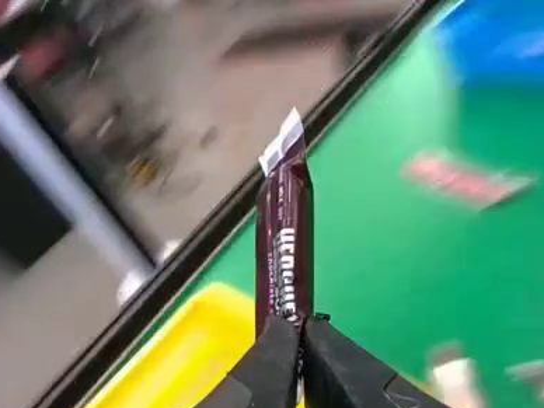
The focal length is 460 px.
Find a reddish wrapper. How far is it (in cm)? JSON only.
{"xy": [286, 195], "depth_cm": 12.2}
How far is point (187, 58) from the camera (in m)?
4.120
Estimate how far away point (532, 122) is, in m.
0.349
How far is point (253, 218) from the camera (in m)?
0.409
